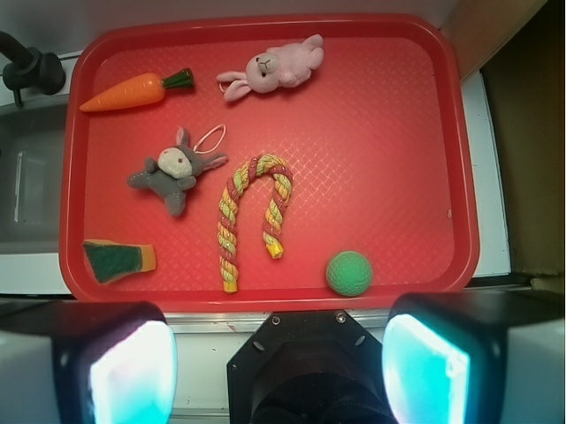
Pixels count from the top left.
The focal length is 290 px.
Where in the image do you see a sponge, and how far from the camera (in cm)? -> (118, 261), 26.3 cm
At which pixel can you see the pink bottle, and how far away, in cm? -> I don't see a pink bottle.
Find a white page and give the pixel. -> I can't tell, because I don't see any white page.
